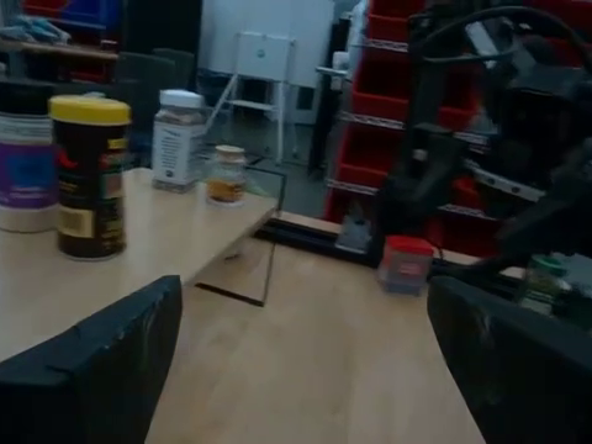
(1) If I flick the lid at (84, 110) sideways toward whichever left-or-right border of the image is closest, does it go left or right?
Solution: left
(2) If a person looks straight into the lens, is the lid on their left side relative to the jar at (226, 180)?
Solution: no
(3) If this photo were flipped upside down, would the jar appear above the lid?
Solution: yes
(4) If the camera image were accidentally flipped horizontally twice, which side of the gripper would the jar be on, left or right?
Solution: left
